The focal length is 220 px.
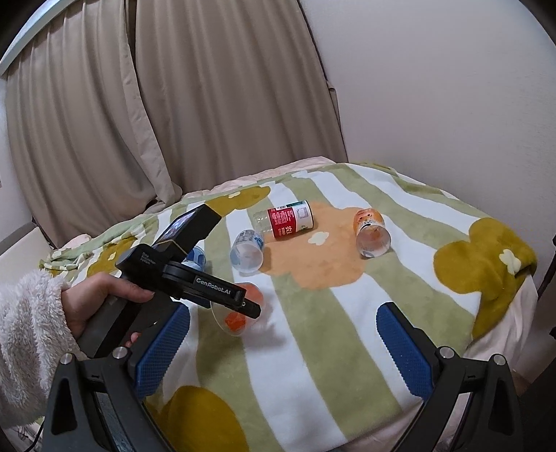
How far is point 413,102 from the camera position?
1.761 ft

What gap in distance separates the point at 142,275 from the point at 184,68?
1.254 meters

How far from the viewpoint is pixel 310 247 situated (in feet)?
1.373

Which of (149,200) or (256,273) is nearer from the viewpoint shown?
(256,273)

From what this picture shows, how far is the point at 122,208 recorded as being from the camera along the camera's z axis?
106.0 centimetres

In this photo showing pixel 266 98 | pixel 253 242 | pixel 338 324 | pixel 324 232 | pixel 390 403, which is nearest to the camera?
pixel 390 403

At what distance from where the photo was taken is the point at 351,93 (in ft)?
2.821

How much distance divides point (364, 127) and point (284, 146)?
0.459 meters

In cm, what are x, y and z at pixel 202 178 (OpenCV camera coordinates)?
(-42.7, -27.6, 120.5)

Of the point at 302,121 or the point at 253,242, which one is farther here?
the point at 302,121

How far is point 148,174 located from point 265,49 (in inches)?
35.31

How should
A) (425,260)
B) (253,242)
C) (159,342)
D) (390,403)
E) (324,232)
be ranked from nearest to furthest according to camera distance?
(159,342)
(390,403)
(425,260)
(253,242)
(324,232)

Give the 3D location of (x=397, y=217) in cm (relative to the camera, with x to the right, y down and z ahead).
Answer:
(23.5, -1.9, 39.8)

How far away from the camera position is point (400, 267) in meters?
0.302

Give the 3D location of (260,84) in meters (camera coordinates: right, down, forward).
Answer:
(-0.098, -0.755, 1.017)

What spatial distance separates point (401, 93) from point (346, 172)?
368 mm

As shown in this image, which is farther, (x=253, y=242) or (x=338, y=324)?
(x=253, y=242)

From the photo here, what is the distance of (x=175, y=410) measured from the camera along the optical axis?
0.179m

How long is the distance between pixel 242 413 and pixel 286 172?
0.991m

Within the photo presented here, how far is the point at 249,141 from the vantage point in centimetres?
115.4

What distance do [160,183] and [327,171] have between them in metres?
0.753

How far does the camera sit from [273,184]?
753mm

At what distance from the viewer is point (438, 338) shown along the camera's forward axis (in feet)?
0.605
